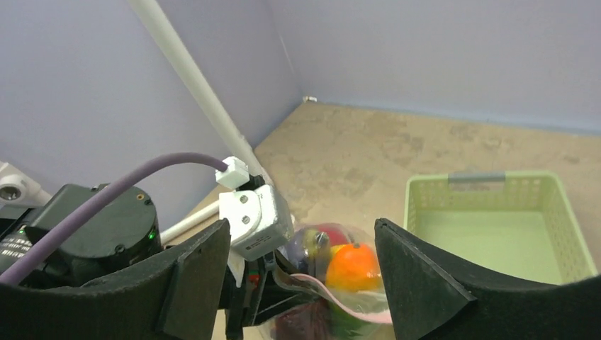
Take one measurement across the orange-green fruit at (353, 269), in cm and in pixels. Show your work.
Physical size ≈ 5.0 cm
Edge pixels: (353, 244), (353, 291)
Apparent size = 291 − 244 = 47 px
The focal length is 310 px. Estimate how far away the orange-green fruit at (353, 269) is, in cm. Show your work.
Distance from the camera = focal length × physical size ÷ apparent size = 310 × 5.0 ÷ 47 = 33.0 cm
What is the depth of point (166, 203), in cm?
76.1
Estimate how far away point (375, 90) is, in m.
0.836
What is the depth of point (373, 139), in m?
0.754
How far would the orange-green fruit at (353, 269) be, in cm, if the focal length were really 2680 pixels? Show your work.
Distance from the camera = focal length × physical size ÷ apparent size = 2680 × 5.0 ÷ 47 = 285.1 cm
